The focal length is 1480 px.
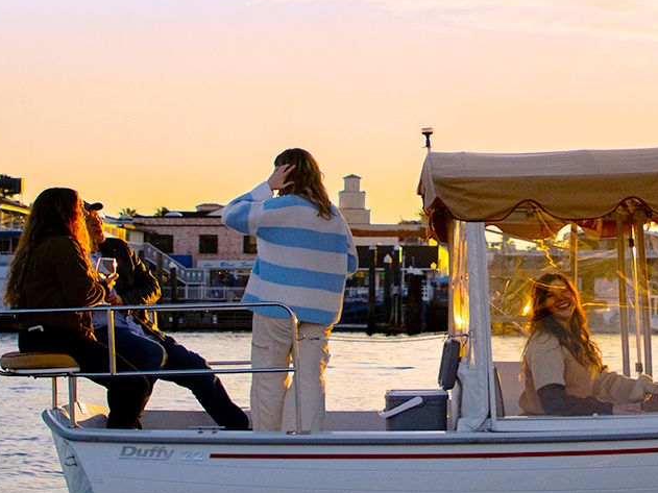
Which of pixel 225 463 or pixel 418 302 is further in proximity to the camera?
pixel 418 302

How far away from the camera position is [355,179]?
50704 millimetres

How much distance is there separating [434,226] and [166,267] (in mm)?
54612

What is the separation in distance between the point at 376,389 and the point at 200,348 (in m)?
18.3

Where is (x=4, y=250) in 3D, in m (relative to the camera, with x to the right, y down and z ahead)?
(-12.73, 0.20, 61.68)

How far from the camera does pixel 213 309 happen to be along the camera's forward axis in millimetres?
7723

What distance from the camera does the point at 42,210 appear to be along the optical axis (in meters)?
8.45

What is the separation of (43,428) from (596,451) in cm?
1164

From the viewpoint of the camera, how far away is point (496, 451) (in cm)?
794

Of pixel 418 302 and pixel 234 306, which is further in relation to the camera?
pixel 418 302

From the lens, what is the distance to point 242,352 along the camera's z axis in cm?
4144

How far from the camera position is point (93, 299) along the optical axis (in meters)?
8.55

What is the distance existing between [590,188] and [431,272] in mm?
64231

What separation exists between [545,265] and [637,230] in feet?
1.87

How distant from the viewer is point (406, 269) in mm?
71623

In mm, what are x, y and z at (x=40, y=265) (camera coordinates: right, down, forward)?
(-1558, 106, 8446)

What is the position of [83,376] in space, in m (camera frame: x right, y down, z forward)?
(-1.34, 0.72, 8.48)

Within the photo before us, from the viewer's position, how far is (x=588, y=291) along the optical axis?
8.42m

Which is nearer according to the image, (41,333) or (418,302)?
(41,333)

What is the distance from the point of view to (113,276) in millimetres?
8845

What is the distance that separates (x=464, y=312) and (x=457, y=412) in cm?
76
